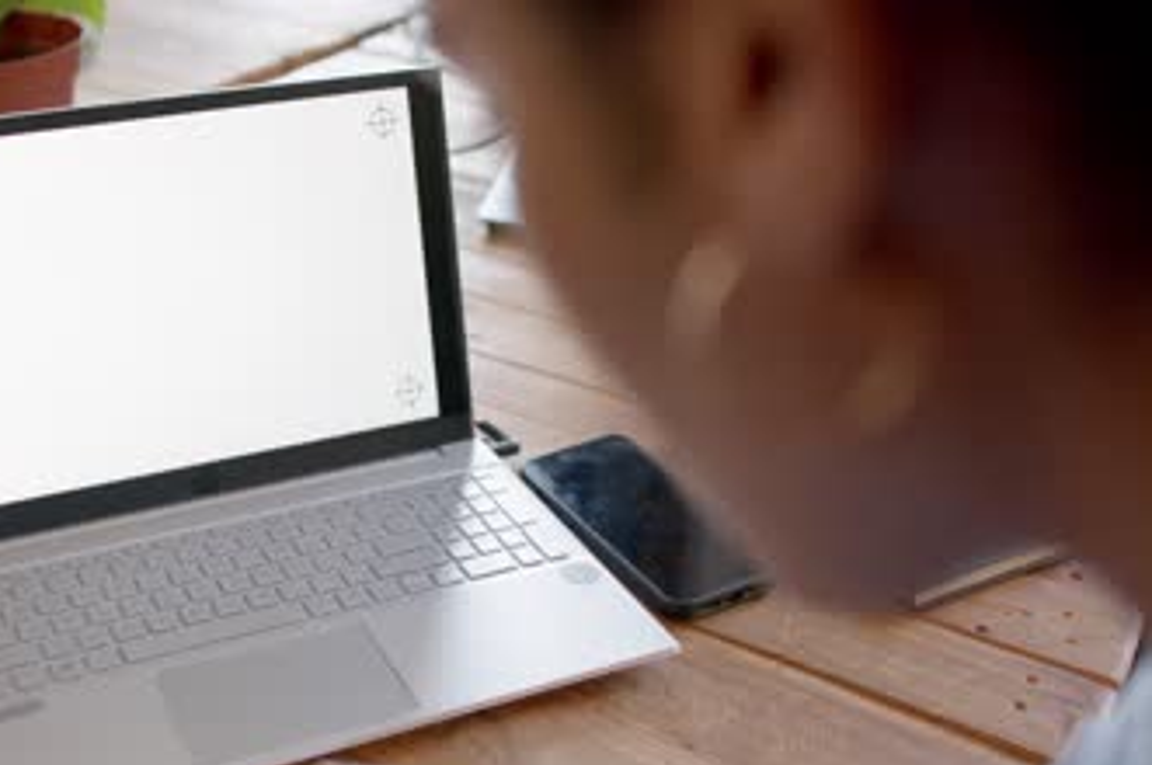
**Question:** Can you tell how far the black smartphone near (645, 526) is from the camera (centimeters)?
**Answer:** Maybe 134 cm.

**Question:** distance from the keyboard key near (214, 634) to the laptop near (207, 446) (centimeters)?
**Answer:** Straight line: 12 cm.

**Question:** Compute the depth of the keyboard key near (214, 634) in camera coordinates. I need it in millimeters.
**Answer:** 1248 mm from the camera.

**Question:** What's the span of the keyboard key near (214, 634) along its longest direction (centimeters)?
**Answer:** Best guess, 9 cm.

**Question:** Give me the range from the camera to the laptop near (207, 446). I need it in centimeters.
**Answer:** 132 cm or so.

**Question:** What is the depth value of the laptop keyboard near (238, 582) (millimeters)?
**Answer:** Roughly 1281 mm from the viewpoint.

